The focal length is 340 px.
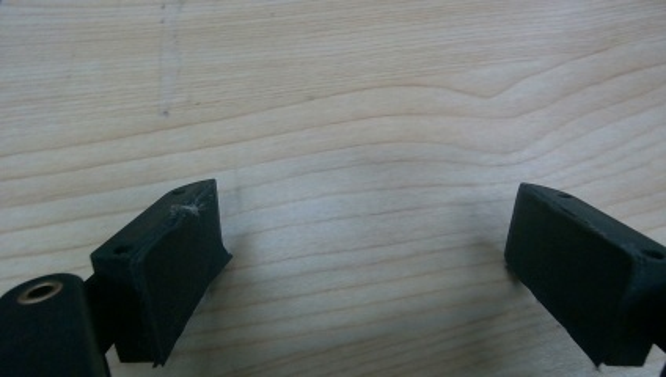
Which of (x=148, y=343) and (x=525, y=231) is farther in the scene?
(x=525, y=231)

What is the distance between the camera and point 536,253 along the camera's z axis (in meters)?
0.079

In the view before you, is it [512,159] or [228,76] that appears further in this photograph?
[228,76]

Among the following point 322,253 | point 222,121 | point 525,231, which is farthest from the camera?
point 222,121

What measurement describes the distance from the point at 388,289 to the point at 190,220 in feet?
0.187

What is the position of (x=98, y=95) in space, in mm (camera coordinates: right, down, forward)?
(-93, -37, 134)

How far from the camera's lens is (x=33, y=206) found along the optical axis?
0.112 metres

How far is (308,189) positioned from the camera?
113 millimetres

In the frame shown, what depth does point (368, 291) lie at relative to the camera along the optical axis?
0.098 metres

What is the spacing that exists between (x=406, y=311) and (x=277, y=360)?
0.037 m

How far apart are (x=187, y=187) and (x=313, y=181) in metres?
0.042

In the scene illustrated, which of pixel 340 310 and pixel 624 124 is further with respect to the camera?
pixel 624 124

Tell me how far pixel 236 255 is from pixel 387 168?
0.056m

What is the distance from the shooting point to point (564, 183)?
0.111m

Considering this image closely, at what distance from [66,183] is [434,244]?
0.408 feet

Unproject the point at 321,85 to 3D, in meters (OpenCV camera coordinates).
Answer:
(-0.005, -0.040, 0.133)

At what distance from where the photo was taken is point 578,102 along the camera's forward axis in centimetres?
12.6

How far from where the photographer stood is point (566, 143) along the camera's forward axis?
11.8 centimetres

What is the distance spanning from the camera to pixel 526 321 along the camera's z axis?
0.093 m

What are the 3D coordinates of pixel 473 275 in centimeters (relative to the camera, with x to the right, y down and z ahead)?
(4.1, 2.5, 9.9)

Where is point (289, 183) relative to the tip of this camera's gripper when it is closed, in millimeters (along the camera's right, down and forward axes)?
(-24, -9, 1)

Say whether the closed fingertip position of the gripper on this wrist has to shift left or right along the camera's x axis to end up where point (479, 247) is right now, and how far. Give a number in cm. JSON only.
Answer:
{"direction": "right", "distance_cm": 3.5}

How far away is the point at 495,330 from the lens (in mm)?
92

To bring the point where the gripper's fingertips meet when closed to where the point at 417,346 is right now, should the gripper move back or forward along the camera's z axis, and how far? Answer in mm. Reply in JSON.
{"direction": "back", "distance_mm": 22}

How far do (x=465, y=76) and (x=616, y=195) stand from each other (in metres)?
0.066

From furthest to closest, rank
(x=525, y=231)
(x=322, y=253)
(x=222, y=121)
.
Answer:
(x=222, y=121), (x=322, y=253), (x=525, y=231)

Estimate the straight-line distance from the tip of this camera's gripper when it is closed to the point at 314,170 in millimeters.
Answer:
21
